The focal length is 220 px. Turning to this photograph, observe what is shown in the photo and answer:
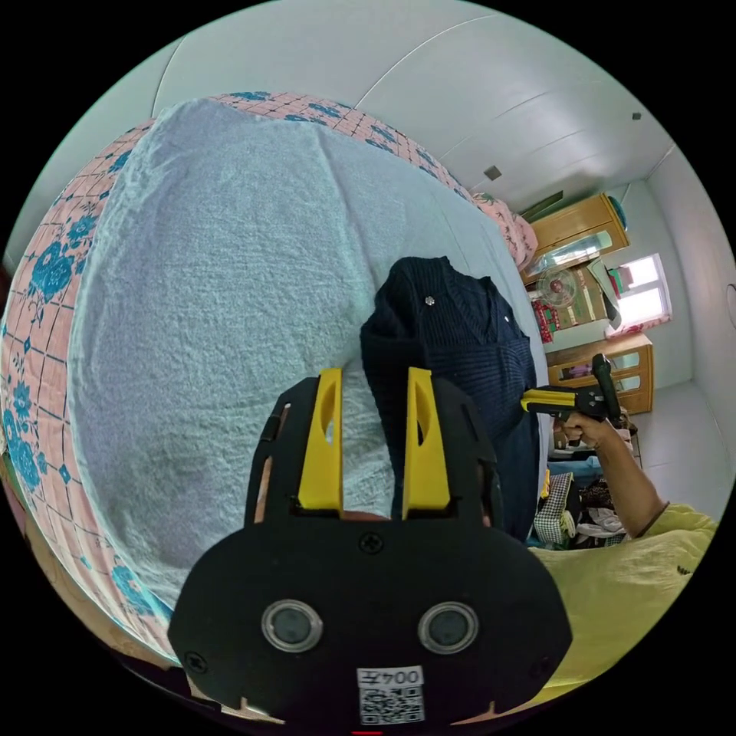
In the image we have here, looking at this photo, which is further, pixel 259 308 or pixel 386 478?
pixel 386 478

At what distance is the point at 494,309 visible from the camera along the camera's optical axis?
41.5cm

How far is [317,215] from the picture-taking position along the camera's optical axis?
19.7cm

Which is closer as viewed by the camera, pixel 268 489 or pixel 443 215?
pixel 268 489

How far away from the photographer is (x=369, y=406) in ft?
0.645

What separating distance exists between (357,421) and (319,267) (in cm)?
14.9

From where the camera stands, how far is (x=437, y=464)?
0.071 meters

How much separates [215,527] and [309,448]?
11.4 centimetres

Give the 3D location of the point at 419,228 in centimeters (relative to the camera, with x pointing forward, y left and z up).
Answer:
(31.3, -8.3, 24.4)

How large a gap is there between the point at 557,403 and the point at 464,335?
271 mm

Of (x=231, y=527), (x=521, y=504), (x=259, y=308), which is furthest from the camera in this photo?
(x=521, y=504)

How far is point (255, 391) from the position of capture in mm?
143

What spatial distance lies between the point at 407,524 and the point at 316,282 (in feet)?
0.638

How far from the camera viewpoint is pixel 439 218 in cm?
37.2

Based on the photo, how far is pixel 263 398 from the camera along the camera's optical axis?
14.5cm

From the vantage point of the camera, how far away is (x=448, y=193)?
456 mm

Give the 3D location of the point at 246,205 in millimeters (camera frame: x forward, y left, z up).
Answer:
(151, 120, 162)

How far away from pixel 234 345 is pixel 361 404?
4.55 inches

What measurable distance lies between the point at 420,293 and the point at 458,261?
19.0cm

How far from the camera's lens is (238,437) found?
0.130 metres

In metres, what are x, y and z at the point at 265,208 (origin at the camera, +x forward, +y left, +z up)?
(0.163, 0.104, 0.163)

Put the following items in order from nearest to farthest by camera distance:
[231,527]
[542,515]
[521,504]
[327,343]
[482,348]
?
[231,527] < [327,343] < [482,348] < [521,504] < [542,515]
